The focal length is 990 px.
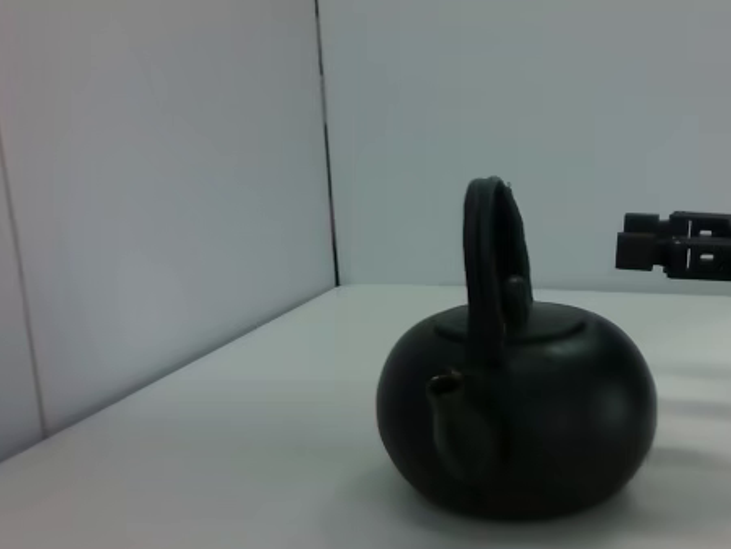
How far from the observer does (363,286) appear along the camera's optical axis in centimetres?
96.6

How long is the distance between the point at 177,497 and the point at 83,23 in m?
0.32

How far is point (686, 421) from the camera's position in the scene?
0.57m

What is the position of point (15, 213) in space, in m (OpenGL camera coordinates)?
(-0.213, 0.037, -0.597)

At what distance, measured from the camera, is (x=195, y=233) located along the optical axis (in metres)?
0.76

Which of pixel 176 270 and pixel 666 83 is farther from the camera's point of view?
pixel 666 83

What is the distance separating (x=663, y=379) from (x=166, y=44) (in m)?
0.41

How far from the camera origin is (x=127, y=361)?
0.70 metres

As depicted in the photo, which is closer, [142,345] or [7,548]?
[7,548]

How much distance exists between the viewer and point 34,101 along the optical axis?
0.61 m

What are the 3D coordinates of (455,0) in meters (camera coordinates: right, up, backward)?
(0.077, 0.236, -0.868)

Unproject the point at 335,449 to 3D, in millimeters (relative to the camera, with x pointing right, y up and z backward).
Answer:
(-17, -100, -564)

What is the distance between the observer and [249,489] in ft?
1.70

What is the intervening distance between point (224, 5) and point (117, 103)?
0.509ft

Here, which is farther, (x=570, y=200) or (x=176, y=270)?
(x=570, y=200)

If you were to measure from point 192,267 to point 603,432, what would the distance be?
0.41 metres

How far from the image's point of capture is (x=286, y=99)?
0.88 meters

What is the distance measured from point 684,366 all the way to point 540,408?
272 mm

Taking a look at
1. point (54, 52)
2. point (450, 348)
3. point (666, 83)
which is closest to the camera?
point (450, 348)

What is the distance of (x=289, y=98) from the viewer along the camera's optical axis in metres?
0.88

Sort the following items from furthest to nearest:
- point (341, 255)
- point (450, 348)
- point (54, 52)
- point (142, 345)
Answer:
point (341, 255) → point (142, 345) → point (54, 52) → point (450, 348)

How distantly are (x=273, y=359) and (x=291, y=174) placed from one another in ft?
0.69

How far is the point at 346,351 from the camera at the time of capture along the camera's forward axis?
0.75 metres
